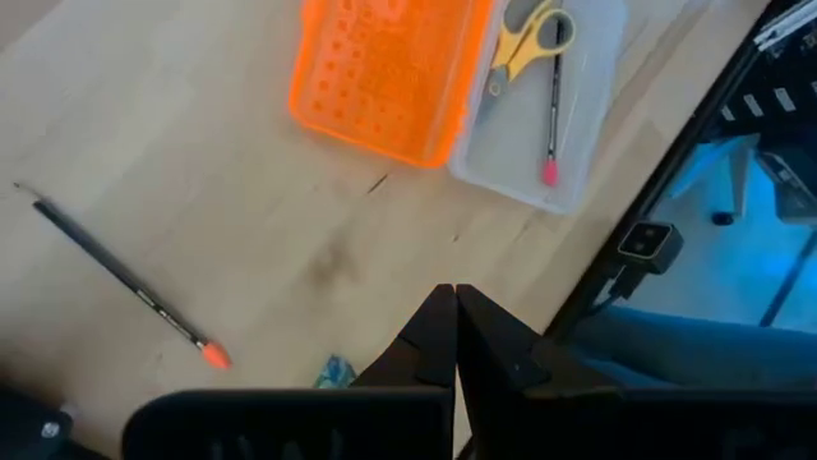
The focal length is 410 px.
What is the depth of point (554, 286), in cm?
42.8
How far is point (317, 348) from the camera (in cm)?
34.6
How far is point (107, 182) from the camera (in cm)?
28.4
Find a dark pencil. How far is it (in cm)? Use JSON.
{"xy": [121, 276], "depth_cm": 29.0}
